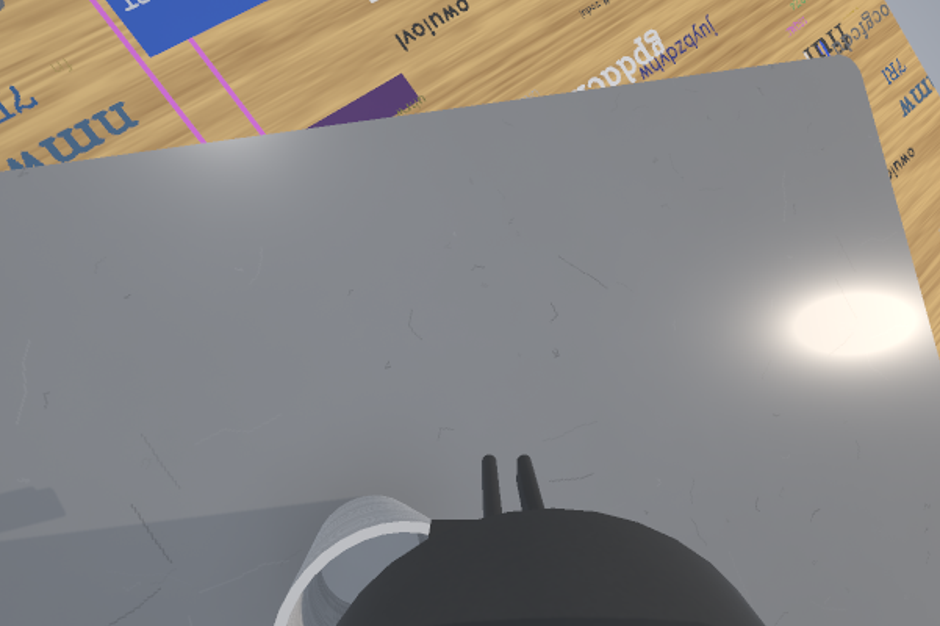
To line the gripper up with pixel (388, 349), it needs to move 46 mm to the left.
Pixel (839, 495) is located 246 mm from the end effector's fingertips.
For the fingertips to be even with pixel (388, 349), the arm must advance 79 mm.
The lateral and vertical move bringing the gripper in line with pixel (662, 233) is 89 mm to the right and 73 mm up.
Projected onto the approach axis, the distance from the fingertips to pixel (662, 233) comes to 131 mm.
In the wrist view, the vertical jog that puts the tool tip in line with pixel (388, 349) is 21 mm up.
